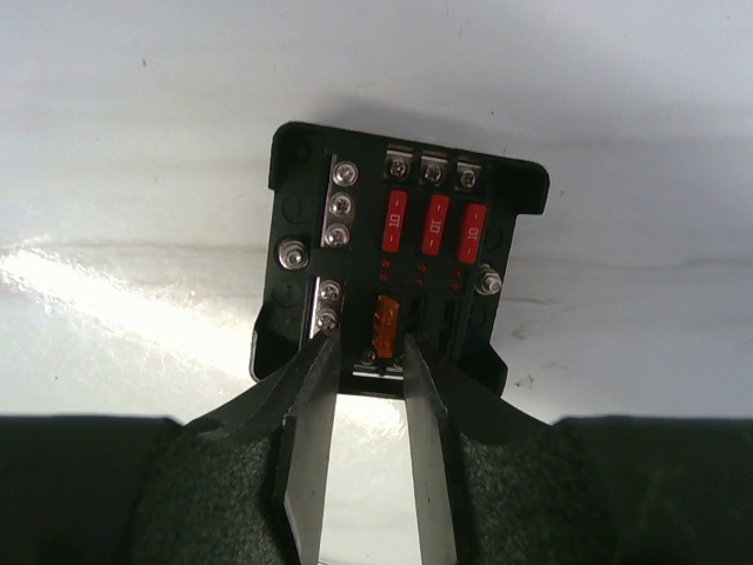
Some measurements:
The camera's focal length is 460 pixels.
Do we move right or left to line up with the fuse box near (295, 165)?
=> Left.
What's the along-axis gap between the gripper tips and the fuse box near (295, 165), in inches?
=> 1.8 inches.
